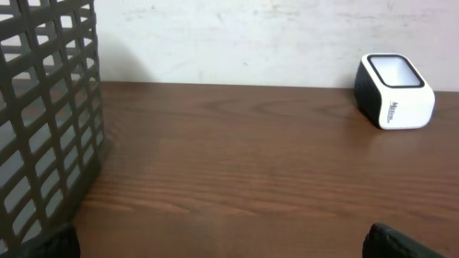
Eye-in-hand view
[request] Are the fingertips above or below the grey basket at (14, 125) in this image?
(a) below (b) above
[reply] (a) below
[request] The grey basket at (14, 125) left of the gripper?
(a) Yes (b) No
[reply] (a) Yes
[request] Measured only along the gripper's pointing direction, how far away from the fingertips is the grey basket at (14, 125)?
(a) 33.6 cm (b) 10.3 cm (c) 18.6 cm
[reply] (b) 10.3 cm
